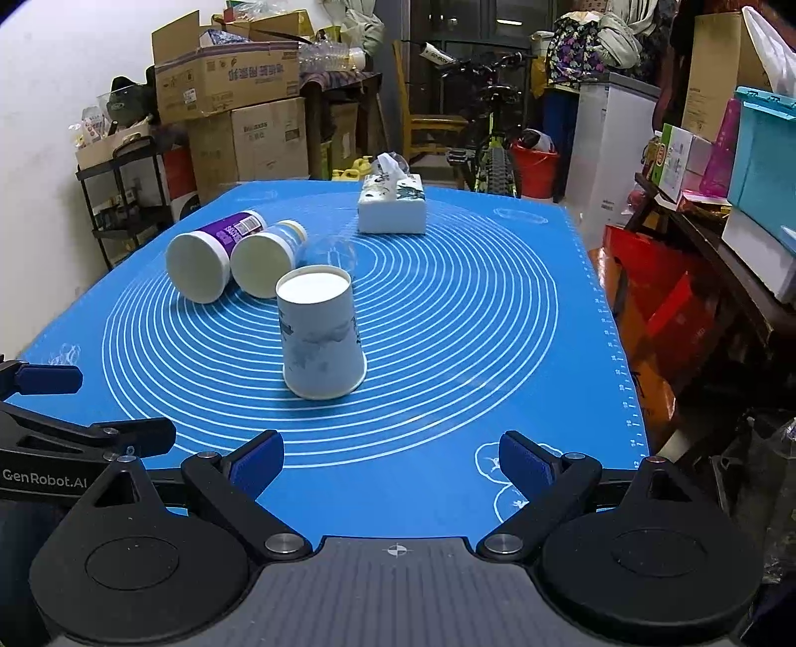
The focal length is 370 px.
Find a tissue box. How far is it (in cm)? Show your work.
Position in the image: (393, 203)
Edge pixels: (359, 193), (425, 193)
Apparent span = 425 - 359 = 66 px
Actual span: about 8.5 cm
Distance from the camera = focal length * actual span / apparent span = 370 * 8.5 / 66 = 47.7 cm
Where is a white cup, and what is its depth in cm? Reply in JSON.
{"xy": [265, 258], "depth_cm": 33.8}
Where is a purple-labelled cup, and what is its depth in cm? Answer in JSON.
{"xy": [206, 261], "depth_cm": 32.8}
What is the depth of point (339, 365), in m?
0.252
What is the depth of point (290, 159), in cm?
120.9
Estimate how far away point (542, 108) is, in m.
1.892
